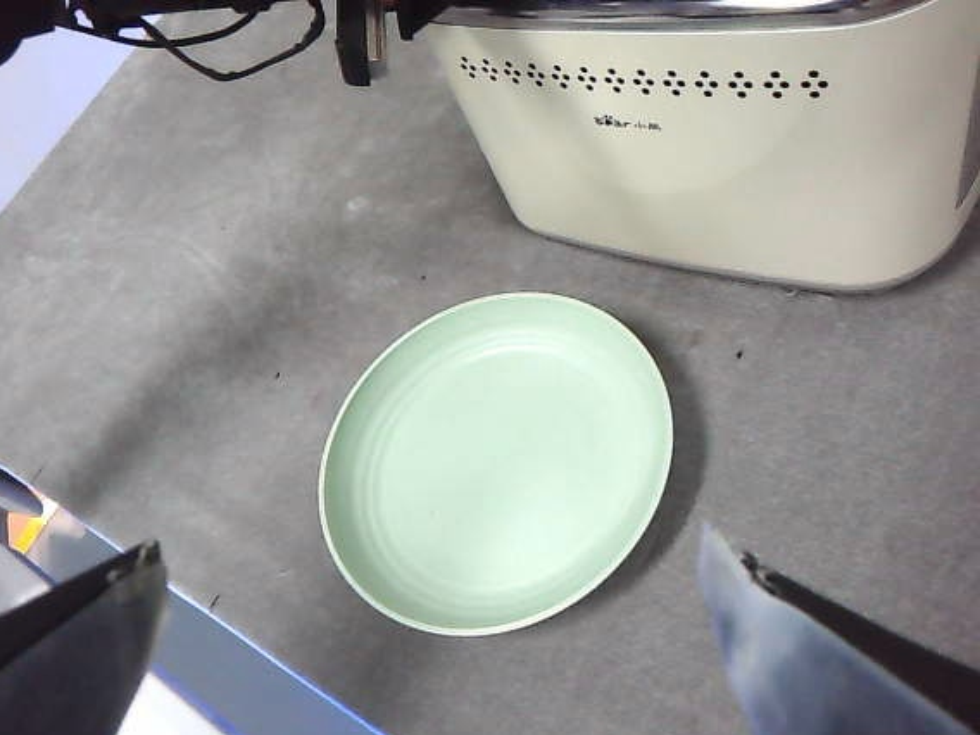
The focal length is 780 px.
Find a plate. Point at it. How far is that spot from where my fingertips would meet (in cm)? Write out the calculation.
Where the fingertips would meet: pixel (441, 561), depth ≈ 13.4 cm
Plate: pixel (497, 458), depth ≈ 42.9 cm
Ahead = object depth - fingertip depth = 42.9 - 13.4 = 29.5 cm
Right of the fingertips ≈ 3.1 cm
Down from the fingertips ≈ 0.0 cm
Straight-line distance = √(ahead² + right² + down²) = √(29.5² + 3.1² + 0.0²) = 29.7 cm
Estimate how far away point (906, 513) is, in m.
0.339
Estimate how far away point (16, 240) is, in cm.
78.3
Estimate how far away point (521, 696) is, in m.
0.370
